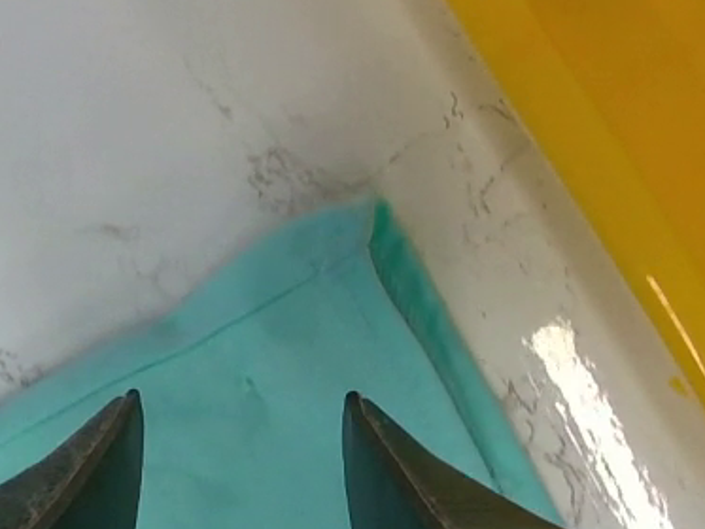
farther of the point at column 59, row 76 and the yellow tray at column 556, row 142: the point at column 59, row 76
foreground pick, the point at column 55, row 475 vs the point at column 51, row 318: the point at column 55, row 475
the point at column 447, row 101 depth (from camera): 20.6 cm
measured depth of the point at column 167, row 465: 22.0 cm
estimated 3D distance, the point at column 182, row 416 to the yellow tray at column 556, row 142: 13.4 cm
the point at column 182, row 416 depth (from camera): 21.8 cm
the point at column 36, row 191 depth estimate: 22.1 cm
